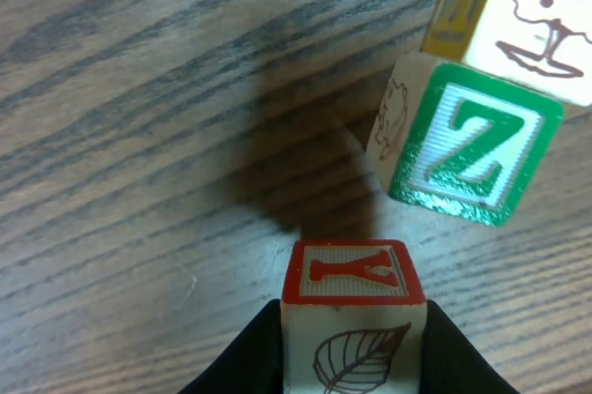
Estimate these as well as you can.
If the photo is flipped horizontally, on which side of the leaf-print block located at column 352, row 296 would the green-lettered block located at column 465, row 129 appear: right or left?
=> left
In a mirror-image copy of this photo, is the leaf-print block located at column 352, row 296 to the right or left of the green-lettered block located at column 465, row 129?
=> right
